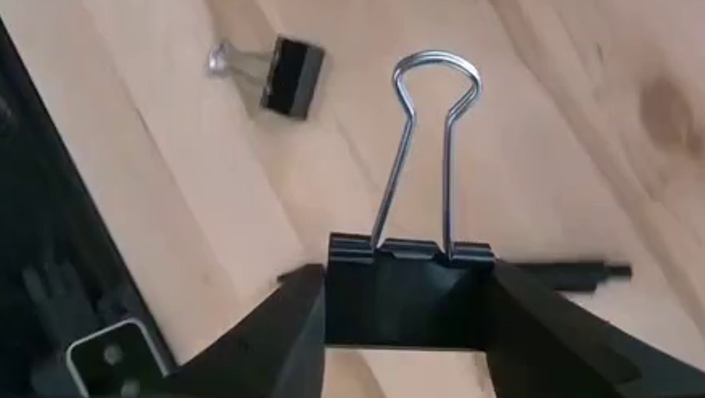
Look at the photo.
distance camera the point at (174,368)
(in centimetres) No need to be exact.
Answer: 26 cm or so.
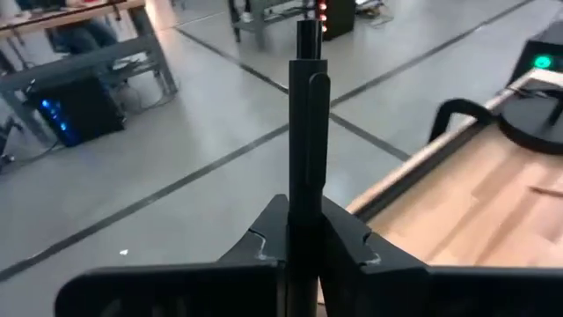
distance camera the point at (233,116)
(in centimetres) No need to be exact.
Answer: 248 cm or so.
